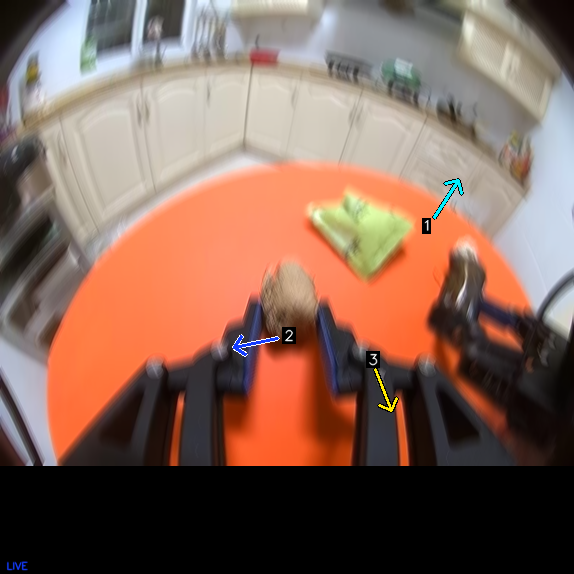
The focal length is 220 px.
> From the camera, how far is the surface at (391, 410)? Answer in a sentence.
From where the picture was taken, the surface at (391, 410) is about 46mm away.
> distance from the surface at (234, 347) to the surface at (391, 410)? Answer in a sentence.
The real-world distance between the surface at (234, 347) and the surface at (391, 410) is approximately 61mm.
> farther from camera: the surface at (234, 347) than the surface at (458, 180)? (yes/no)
no
